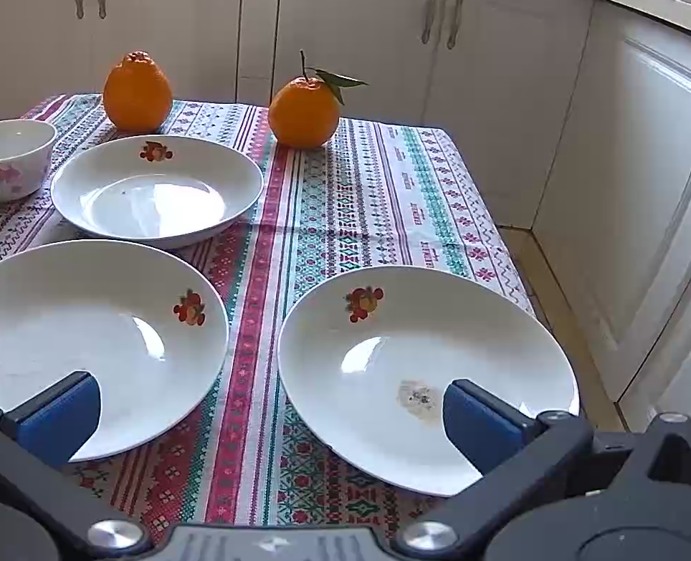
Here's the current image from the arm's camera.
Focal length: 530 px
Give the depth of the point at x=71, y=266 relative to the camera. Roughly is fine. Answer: 33 cm.
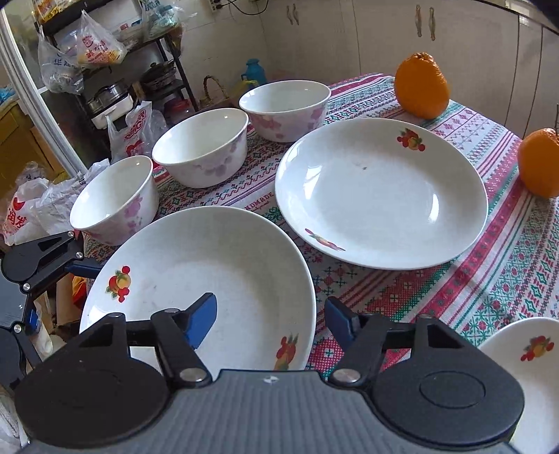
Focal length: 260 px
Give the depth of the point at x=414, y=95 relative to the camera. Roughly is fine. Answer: 26 cm.
